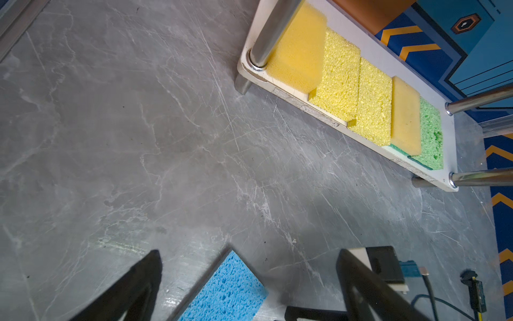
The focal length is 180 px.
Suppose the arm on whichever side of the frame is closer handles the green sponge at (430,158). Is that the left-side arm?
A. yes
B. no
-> B
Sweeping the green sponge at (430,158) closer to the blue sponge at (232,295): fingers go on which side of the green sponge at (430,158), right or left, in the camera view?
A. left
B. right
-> B
